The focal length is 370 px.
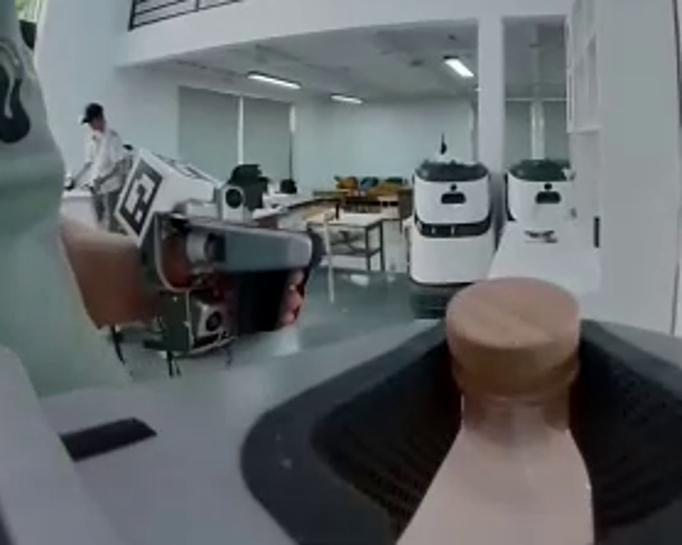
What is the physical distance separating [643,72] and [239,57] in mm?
5319

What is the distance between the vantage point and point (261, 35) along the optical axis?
384.2 cm

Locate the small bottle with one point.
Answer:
(501,499)

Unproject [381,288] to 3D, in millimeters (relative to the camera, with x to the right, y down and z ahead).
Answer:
(352, 148, 3498)

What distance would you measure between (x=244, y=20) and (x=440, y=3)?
243.2cm

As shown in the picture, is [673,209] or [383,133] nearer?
[673,209]

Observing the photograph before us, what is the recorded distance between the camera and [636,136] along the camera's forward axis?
741 mm

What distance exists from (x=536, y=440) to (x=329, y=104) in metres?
6.723

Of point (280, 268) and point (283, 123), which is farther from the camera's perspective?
point (283, 123)

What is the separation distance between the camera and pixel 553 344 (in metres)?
0.087

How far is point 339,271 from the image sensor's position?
3.992 metres

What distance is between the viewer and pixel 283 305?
0.350 m

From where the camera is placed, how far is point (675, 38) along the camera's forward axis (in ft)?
1.898

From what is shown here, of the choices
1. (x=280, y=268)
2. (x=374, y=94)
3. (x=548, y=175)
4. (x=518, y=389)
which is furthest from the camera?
(x=374, y=94)

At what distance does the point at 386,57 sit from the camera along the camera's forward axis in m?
4.070

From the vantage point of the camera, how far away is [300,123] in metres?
6.597

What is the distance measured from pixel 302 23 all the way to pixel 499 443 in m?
4.318

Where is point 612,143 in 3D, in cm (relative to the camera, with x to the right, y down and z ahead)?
(72.6, -32.4, 78.4)
